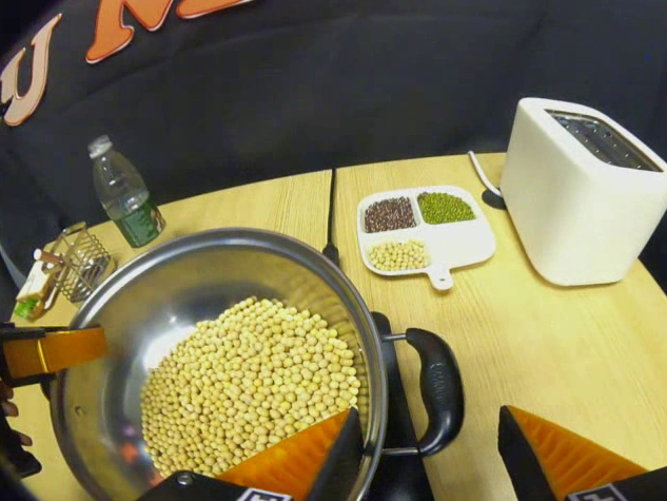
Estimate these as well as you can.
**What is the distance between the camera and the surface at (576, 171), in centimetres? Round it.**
21 cm

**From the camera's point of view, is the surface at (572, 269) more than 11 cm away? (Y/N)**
Y

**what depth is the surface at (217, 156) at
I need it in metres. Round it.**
0.63 m

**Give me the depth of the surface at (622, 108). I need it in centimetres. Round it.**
44 cm

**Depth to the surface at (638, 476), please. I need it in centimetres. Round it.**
4 cm

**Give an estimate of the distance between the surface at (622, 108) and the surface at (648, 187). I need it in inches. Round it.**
20 in

